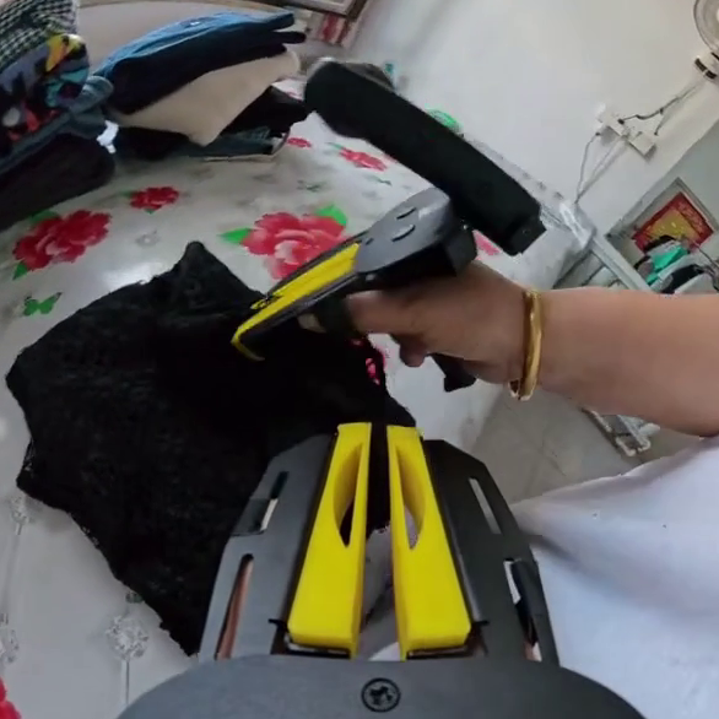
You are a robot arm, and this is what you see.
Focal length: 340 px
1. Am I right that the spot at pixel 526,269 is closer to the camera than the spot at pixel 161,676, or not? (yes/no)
no
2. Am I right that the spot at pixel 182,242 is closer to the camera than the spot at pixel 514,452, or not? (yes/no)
yes
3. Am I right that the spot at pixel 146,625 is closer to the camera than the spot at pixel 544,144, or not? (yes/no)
yes
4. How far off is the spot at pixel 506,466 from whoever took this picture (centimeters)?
roughly 172.4 cm
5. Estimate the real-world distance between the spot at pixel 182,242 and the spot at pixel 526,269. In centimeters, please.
roughly 94.0 cm
